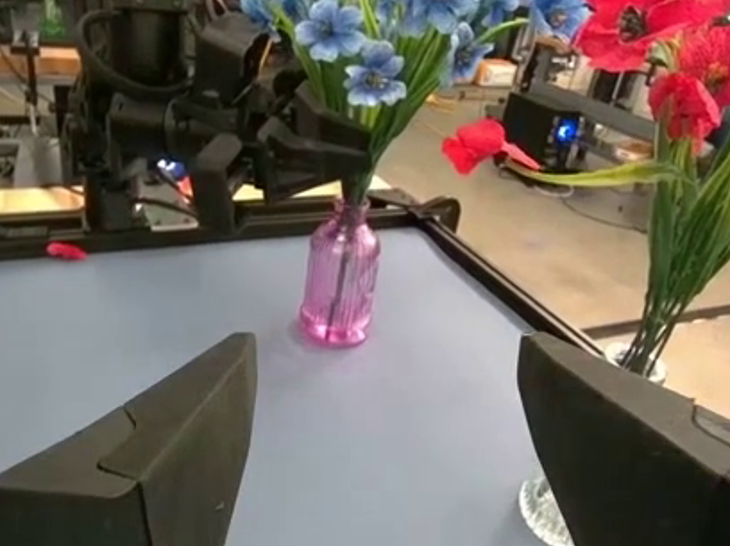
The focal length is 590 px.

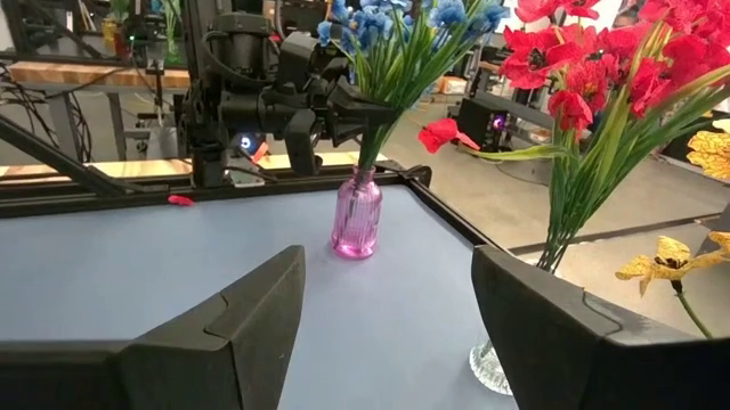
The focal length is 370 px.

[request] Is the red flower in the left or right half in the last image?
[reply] right
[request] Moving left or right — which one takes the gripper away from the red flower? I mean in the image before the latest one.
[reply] left
